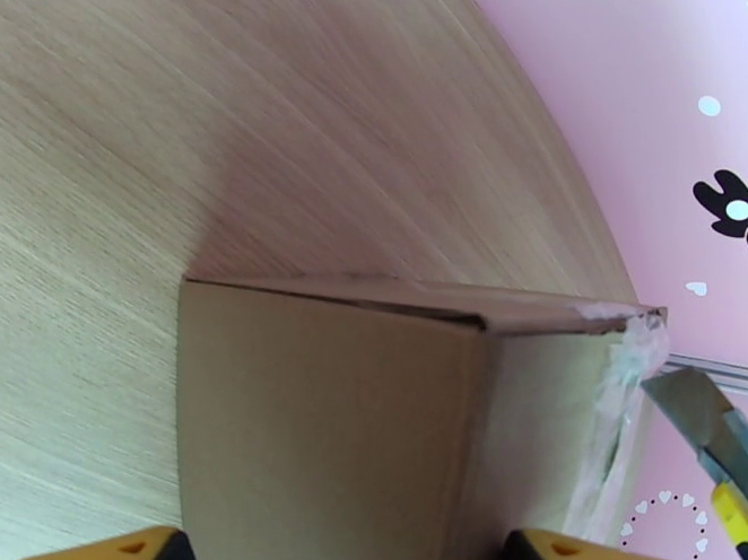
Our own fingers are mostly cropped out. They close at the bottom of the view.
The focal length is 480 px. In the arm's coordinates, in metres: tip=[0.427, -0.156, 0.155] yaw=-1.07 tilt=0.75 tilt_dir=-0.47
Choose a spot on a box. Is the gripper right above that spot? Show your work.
Box: pixel (327, 443)
Spot straight below the gripper: (153, 402)
Gap right in the image ≈ 0.008 m
Gap up in the image ≈ 0.019 m (measured in the arm's xy plane; from this camera angle, the point appears below the landing spot)
Image right, in the arm's axes = (cos(yaw), sin(yaw)) = (cos(-1.07), sin(-1.07)) = (0.480, -0.877)
Image up, in the arm's axes = (-sin(yaw), cos(yaw)) = (0.877, 0.480)
Move = gap right × image right + gap up × image up = 0.008 × (0.480, -0.877) + 0.019 × (0.877, 0.480) = (0.021, 0.002) m
Goal = tip + move = (0.427, -0.156) + (0.021, 0.002) = (0.448, -0.154) m
Length of the move = √(0.021² + 0.002²) = 0.021 m
Lined up (within 0.02 m)? 0.021 ≥ 0.02, so no
